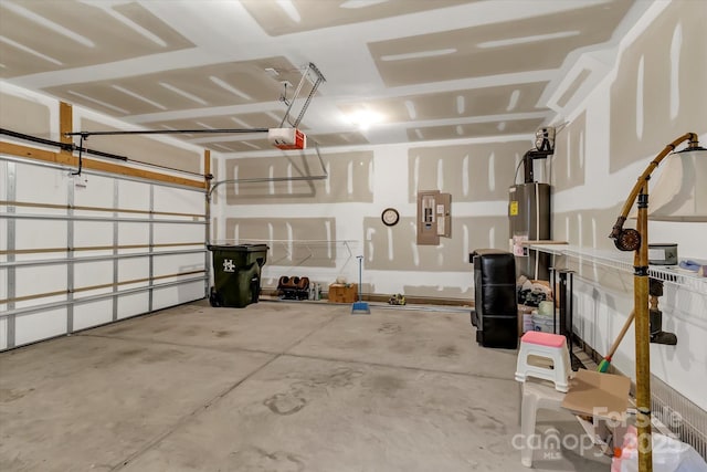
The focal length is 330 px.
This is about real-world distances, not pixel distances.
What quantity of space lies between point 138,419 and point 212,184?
5172 millimetres

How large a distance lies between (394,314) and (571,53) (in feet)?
12.8

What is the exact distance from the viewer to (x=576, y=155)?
12.3ft

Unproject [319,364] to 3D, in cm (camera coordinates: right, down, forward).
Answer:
(-33, 126, 324)

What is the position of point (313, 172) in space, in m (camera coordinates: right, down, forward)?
(-0.80, -1.24, 6.52)

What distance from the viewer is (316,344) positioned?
383 centimetres

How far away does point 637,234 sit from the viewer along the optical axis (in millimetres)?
1377

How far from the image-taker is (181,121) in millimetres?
4863

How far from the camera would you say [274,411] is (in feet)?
7.86

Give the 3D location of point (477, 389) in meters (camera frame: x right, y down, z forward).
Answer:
(1.02, 1.25, 2.70)

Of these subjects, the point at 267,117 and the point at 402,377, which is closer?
the point at 402,377

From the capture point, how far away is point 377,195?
6.19 m

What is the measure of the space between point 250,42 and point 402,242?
4.09m

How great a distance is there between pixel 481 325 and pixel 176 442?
121 inches

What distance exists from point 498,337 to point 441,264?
229 centimetres

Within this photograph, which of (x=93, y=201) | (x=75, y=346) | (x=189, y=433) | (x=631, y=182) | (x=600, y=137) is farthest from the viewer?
(x=93, y=201)

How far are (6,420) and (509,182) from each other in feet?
21.0

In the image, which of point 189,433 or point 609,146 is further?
point 609,146

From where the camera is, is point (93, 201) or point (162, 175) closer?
point (93, 201)

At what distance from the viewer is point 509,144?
555cm

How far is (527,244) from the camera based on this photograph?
4.20 m

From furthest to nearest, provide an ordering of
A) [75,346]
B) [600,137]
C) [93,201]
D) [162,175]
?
1. [162,175]
2. [93,201]
3. [75,346]
4. [600,137]

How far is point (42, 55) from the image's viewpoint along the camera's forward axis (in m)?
3.09
